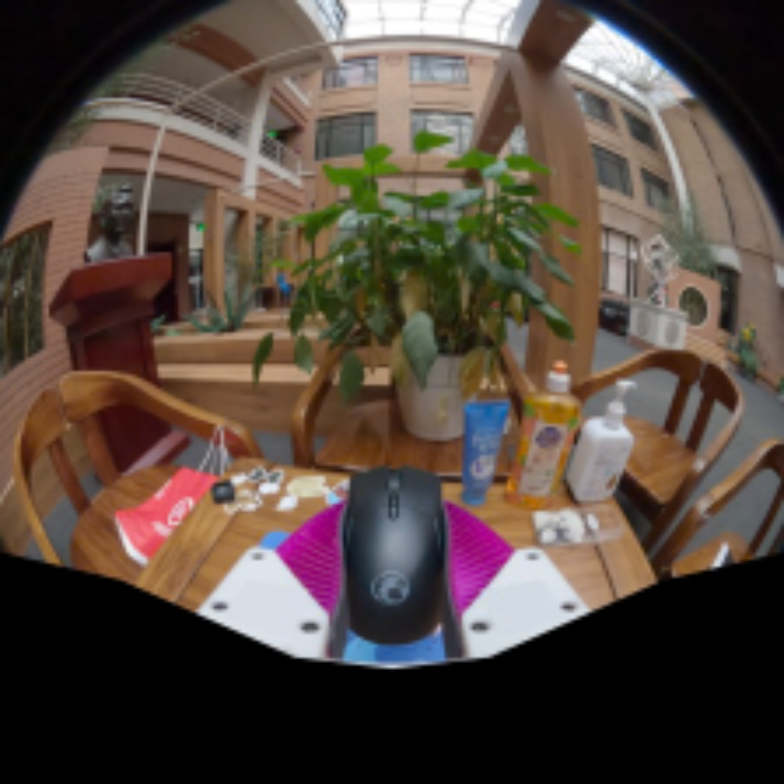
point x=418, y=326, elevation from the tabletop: 206 millimeters.
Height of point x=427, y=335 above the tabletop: 189 millimeters.
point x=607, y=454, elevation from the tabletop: 97 millimeters.
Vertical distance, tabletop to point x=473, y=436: 114 millimeters.
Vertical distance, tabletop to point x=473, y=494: 17 millimeters.
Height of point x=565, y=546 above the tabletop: 0 millimeters.
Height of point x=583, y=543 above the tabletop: 0 millimeters.
